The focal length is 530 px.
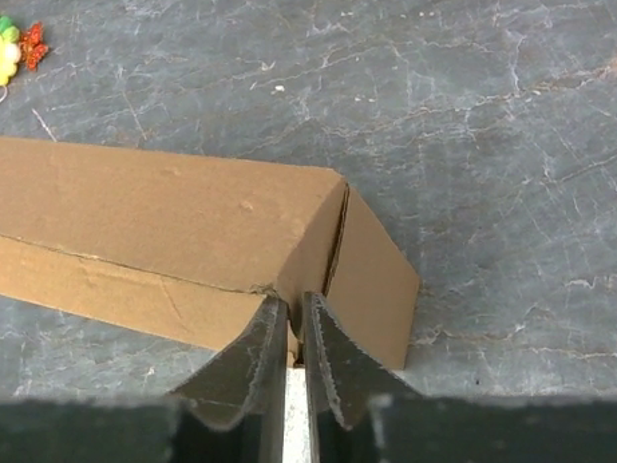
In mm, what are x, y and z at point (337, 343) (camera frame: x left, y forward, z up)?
(-6, 103, -22)

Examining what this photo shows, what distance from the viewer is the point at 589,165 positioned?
316 mm

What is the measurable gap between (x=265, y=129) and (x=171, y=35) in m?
0.137

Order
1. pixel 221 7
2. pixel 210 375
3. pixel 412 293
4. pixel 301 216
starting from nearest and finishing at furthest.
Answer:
pixel 210 375, pixel 301 216, pixel 412 293, pixel 221 7

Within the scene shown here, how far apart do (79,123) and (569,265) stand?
0.407 meters

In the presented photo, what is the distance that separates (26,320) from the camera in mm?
431

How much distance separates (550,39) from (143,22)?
1.107 ft

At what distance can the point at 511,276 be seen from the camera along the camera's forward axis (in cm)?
31.6

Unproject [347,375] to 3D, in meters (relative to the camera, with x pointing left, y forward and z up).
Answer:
(-0.006, 0.087, -0.024)

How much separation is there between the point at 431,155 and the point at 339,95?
0.276 ft

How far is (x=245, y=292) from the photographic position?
14.7 cm

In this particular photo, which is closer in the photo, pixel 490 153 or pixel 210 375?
pixel 210 375

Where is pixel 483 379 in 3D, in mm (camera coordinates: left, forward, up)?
(-103, 308, -87)

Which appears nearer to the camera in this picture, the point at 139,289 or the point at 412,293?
the point at 139,289

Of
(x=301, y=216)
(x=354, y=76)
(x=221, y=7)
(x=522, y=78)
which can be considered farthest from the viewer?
(x=221, y=7)

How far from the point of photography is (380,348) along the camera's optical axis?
10.53 inches

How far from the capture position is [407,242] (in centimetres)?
34.1

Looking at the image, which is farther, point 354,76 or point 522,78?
point 354,76

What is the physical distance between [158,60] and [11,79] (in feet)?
0.568

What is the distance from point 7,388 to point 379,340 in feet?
1.088

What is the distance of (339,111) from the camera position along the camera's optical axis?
0.380 metres

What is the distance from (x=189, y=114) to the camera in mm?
425

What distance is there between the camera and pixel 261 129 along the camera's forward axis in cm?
39.9
